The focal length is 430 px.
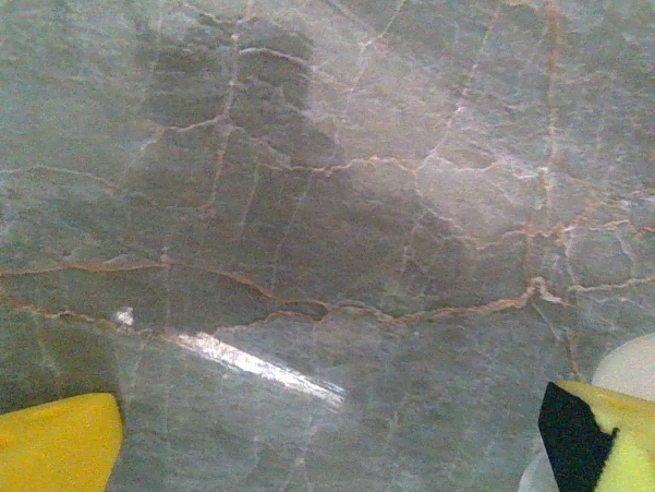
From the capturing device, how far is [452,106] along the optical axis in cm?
8.9

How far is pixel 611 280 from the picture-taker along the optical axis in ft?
0.373

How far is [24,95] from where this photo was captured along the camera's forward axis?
0.237 ft

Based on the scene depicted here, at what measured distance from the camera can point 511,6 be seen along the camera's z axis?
0.277 feet

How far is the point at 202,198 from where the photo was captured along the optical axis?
0.084 m

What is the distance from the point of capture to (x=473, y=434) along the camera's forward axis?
0.401 feet

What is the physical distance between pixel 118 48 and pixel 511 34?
75mm

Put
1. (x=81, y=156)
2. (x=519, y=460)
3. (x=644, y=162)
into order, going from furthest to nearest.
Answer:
(x=519, y=460) → (x=644, y=162) → (x=81, y=156)

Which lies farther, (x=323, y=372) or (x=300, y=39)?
(x=323, y=372)

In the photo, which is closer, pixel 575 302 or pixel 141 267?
pixel 141 267

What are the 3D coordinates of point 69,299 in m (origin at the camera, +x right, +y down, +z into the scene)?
(-0.052, 0.011, 0.085)

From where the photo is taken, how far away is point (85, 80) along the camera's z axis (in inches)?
2.89

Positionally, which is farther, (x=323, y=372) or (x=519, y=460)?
(x=519, y=460)

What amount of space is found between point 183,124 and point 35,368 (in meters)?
0.060

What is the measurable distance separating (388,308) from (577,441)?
0.147 feet

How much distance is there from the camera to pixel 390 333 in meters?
0.104

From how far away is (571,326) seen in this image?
116 mm

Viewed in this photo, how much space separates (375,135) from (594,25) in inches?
2.04

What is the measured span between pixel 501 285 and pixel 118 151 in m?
0.091

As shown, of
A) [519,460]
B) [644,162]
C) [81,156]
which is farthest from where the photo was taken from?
[519,460]

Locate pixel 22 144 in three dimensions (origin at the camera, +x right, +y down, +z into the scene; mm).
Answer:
(-54, -18, 75)

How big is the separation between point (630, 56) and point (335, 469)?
122 mm

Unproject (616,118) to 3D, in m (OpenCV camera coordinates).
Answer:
(0.066, -0.029, 0.098)
